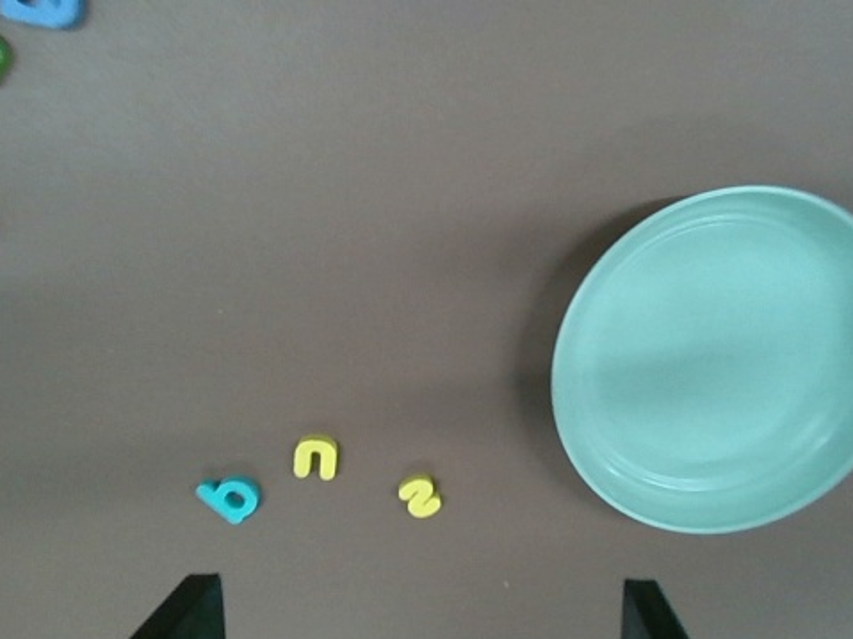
Q1. How far is it, along the gripper's heading, from the fingertips to the blue plate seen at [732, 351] (centimetres)? Number only.
A1. 23.1

Q2. How much left-right adjustment before the fingers are lined up with the blue plate (centimetres)? Number only. Use signs: + is right.
A2. +16.0

Q3. How big a vertical shift, in the tool frame, aims the gripper at the blue plate (centimetres)? Number only. Count up as positive.
A3. +2.9

